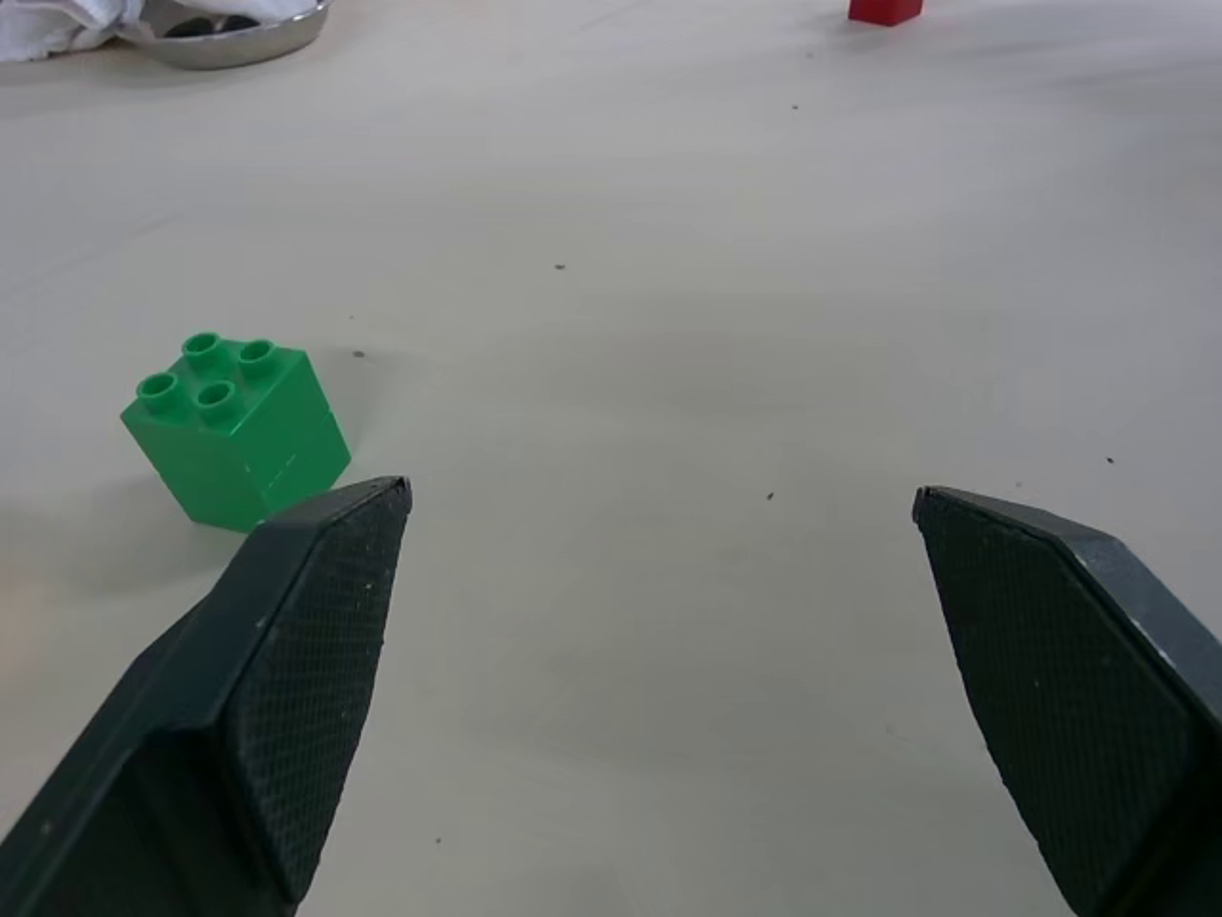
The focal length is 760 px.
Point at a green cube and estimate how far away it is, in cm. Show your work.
Position in the image: (237, 428)
Edge pixels: (155, 469), (318, 381)
Apparent size = sqrt((318 - 155)^2 + (469 - 381)^2) = 185 px
Physical size ≈ 4.7 cm
Distance = focal length * physical size / apparent size = 760 * 4.7 / 185 = 19.3 cm
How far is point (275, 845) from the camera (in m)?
0.06
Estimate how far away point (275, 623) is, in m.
0.06
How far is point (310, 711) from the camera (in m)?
0.07
